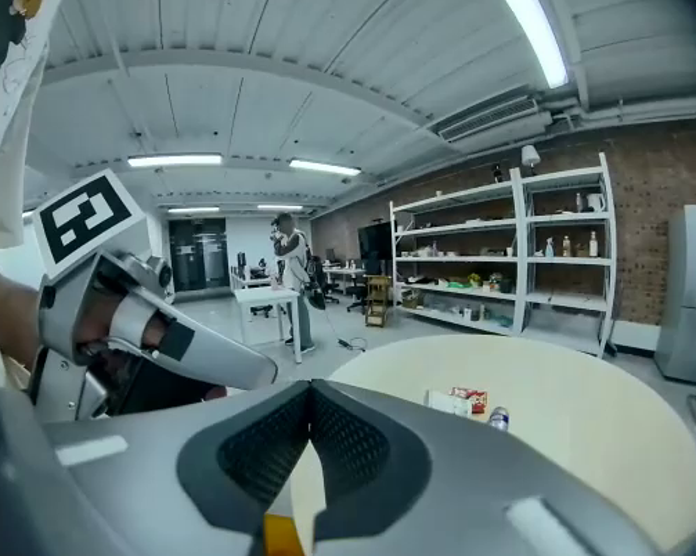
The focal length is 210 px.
[request] Find which of pixel (349, 351) and pixel (454, 289) lies farther from the camera.
[reply] pixel (454, 289)
[request] What's the depth of pixel (386, 155) in this frame (m)?
[reply] 3.51
[request] The person at (289, 259): more than 2.8 m from the lens or not?
[reply] No
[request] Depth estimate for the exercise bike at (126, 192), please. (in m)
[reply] Not in frame
